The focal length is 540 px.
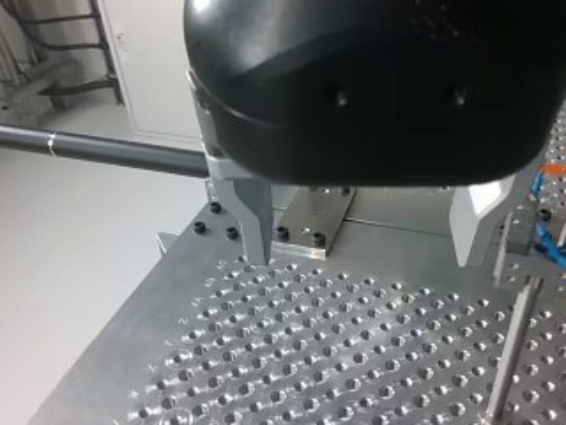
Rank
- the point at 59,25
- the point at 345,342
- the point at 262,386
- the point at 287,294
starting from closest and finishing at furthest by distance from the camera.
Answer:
the point at 262,386
the point at 345,342
the point at 287,294
the point at 59,25

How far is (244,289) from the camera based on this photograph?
1.281 ft

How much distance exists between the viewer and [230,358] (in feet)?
1.130

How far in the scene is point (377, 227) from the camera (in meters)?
0.438

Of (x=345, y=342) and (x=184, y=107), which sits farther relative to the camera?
(x=184, y=107)

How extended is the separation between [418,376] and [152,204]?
4.832 feet

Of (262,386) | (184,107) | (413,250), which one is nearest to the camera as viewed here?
(262,386)

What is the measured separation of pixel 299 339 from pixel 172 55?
5.423 ft

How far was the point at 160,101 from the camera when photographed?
1976 millimetres

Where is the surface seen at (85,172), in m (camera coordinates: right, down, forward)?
(-0.672, -0.135, 1.909)

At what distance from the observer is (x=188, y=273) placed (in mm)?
409

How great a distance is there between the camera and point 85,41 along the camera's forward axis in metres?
2.200

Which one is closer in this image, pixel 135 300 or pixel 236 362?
pixel 236 362

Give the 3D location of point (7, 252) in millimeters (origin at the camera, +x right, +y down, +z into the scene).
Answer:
(-772, 114, 1583)

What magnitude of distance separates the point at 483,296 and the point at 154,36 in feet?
5.537

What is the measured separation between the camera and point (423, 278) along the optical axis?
1.263 ft

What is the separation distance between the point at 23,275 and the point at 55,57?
1.140 m

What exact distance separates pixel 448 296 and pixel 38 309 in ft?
4.152

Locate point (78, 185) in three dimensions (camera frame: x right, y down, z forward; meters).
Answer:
(-0.672, -0.089, 1.844)

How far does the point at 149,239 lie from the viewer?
155.9 centimetres

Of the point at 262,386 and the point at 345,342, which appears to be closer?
the point at 262,386

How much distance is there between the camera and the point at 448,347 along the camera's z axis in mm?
332

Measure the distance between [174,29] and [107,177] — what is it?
53.7 centimetres
